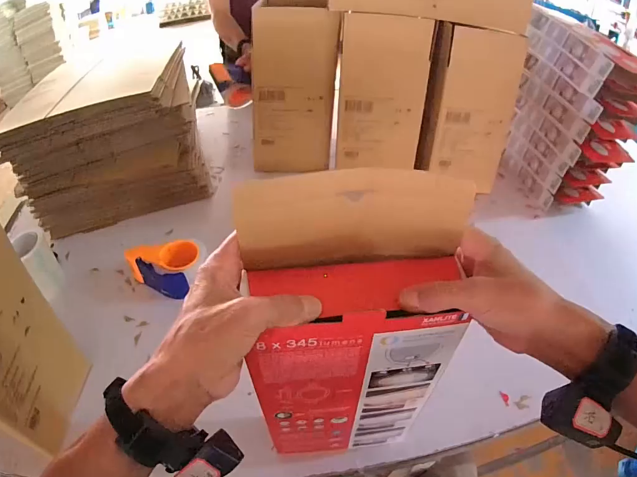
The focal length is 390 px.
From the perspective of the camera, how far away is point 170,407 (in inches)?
8.89

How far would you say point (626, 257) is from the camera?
2.488 feet

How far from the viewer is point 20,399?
36.2 cm

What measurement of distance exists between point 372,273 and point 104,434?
9.54 inches

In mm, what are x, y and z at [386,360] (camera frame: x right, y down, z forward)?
(57, 103, 309)

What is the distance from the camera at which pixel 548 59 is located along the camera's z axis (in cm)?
72.6

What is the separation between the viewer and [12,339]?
36.7cm

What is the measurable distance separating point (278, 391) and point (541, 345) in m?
0.232

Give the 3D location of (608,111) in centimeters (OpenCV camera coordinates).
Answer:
(64.3, -30.1, 64.9)

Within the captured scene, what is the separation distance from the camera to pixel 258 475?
44.6cm

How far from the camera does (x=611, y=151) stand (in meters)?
0.712

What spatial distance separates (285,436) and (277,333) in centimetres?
21.8

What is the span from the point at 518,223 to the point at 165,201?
846mm

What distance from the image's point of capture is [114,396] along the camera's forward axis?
8.97 inches

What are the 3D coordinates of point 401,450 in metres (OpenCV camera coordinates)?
(0.115, 0.303, 0.480)

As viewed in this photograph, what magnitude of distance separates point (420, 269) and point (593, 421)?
0.186m

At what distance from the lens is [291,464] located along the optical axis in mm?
462
